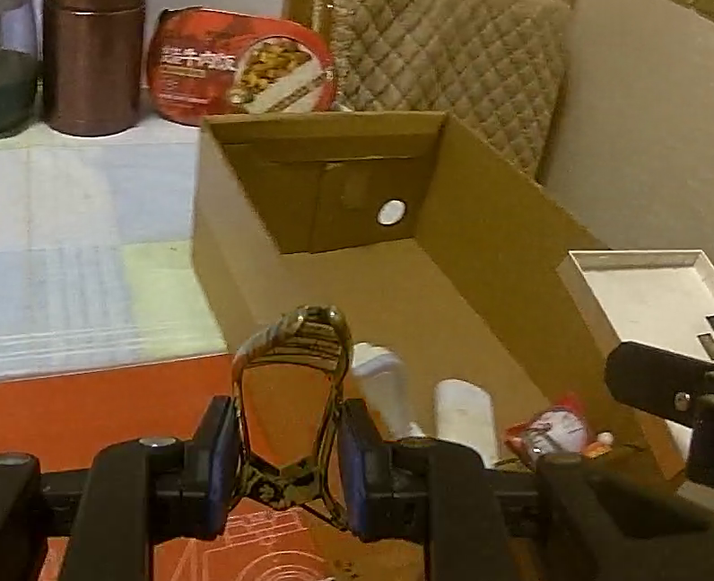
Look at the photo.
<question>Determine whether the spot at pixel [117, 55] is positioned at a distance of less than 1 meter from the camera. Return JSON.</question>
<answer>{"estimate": true}</answer>
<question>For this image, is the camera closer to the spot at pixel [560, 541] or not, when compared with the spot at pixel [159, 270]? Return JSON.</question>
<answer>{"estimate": true}</answer>
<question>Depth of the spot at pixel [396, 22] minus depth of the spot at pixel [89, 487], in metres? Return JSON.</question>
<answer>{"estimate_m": 0.727}</answer>
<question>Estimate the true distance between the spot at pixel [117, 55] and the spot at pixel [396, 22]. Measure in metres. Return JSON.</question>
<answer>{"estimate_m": 0.363}</answer>
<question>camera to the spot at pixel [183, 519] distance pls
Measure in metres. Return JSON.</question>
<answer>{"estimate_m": 0.099}</answer>
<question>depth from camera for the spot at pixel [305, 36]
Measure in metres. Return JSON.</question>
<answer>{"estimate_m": 0.687}</answer>
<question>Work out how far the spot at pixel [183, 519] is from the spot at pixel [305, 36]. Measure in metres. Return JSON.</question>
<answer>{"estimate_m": 0.665}</answer>
